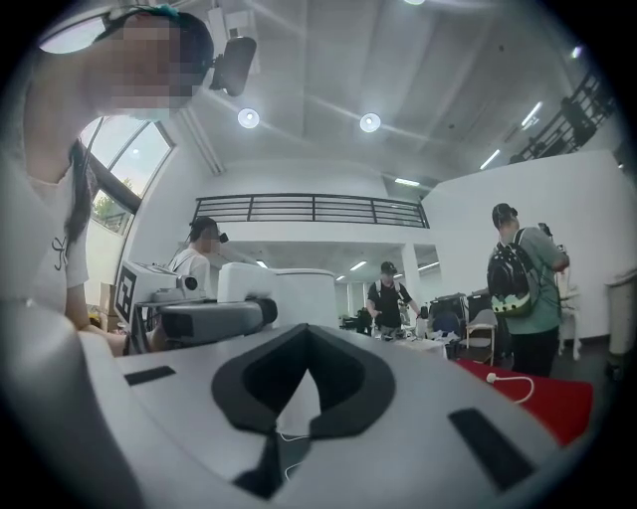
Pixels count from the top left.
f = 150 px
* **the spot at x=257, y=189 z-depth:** 3.17 meters.
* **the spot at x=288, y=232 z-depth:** 2.92 meters.
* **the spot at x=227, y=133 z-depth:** 2.59 meters.
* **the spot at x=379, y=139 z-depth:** 3.12 meters.
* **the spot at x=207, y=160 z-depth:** 2.72 meters.
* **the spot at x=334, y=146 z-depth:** 3.28 meters.
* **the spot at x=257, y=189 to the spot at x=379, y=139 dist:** 3.29 meters.
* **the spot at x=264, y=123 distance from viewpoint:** 2.63 meters.
